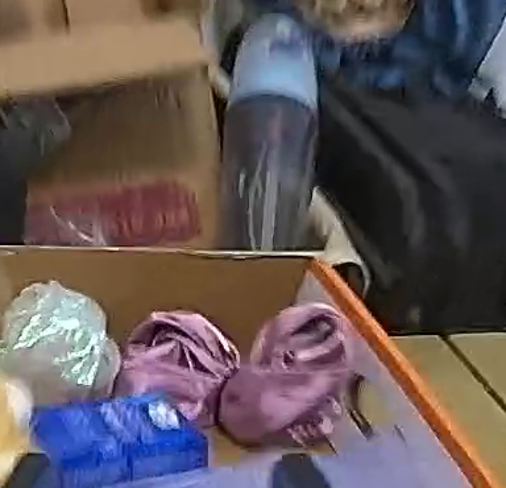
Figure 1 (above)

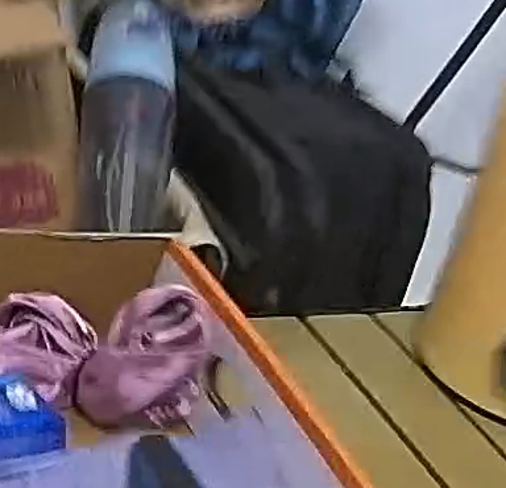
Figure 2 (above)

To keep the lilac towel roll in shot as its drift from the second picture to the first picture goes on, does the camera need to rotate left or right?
right
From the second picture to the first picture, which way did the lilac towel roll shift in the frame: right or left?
right
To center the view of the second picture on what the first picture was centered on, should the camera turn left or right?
left
